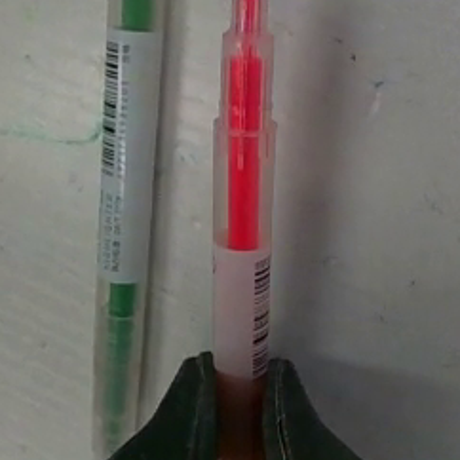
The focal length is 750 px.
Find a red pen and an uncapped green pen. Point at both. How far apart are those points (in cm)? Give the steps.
Red pen: at (246, 181), depth ≈ 11.9 cm
Uncapped green pen: at (128, 154), depth ≈ 13.6 cm
Difference across the image ≈ 2.2 cm
Depth difference = 13.6 - 11.9 = 1.7 cm
Straight-line distance = √(difference across the image² + depth difference²) = √(2.2² + 1.7²) = 2.8 cm
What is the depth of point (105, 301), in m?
0.151
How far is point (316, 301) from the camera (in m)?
0.143
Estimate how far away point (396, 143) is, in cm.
12.9
